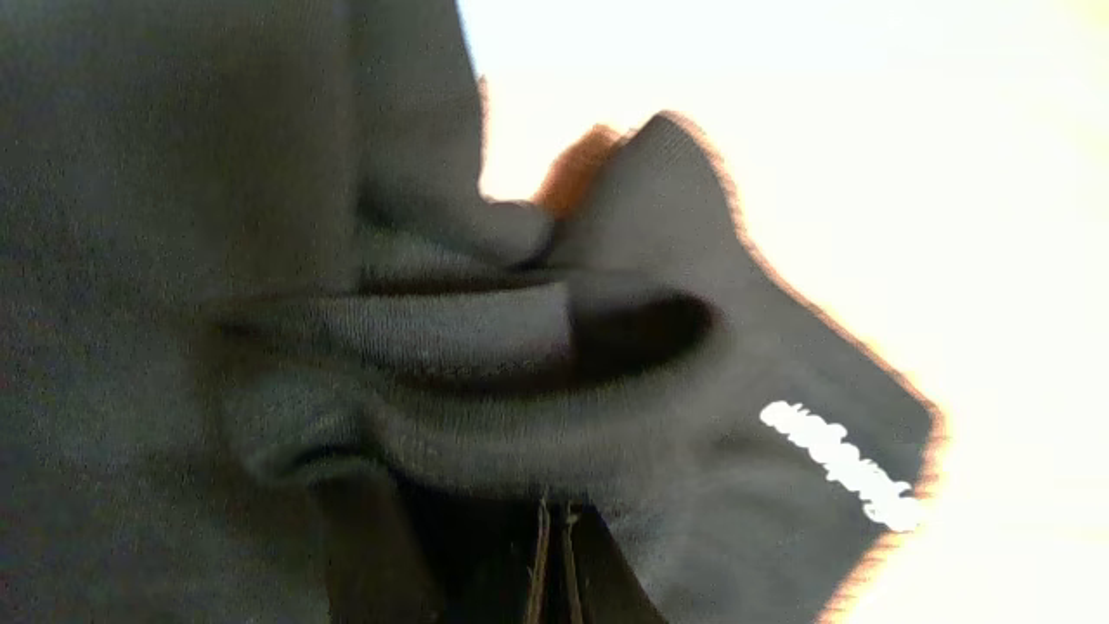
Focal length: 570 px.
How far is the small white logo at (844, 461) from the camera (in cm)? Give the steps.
True span ~ 1.5 cm
Edges: (829, 478), (857, 447)
Apparent span = sqrt((857 - 829)**2 + (478 - 447)**2) = 42 px
Depth = focal length * true span / apparent span = 570 * 1.5 / 42 = 20.4 cm
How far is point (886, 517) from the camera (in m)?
0.20
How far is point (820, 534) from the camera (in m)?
0.20
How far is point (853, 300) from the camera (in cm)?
18.5
